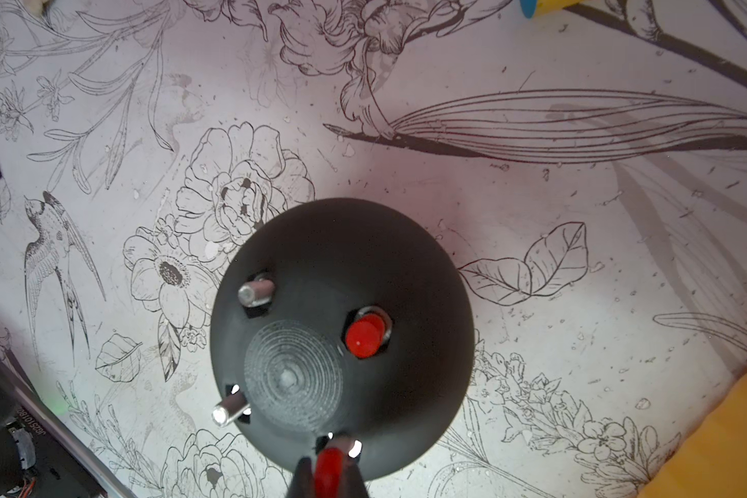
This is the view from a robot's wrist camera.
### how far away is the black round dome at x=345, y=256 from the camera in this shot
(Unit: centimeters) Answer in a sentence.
From where the picture was taken, the black round dome at x=345, y=256 is about 11.7 centimeters away.

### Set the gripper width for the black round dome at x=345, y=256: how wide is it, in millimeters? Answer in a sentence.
To fit around the black round dome at x=345, y=256, the fingers should spread 100 millimeters.

